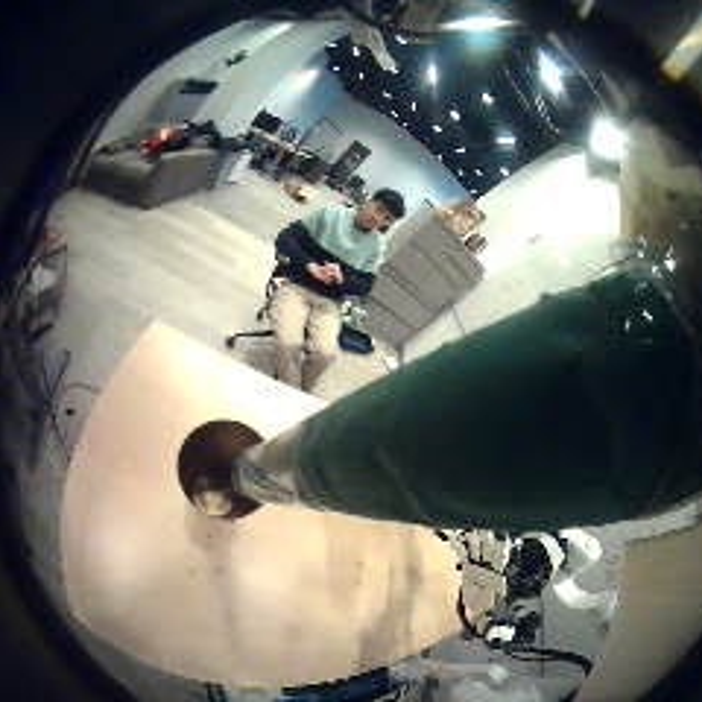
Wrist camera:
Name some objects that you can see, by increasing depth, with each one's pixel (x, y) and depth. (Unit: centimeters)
1. office chair: [273, 282], 116.7 cm
2. gray cabinet: [428, 267], 191.8 cm

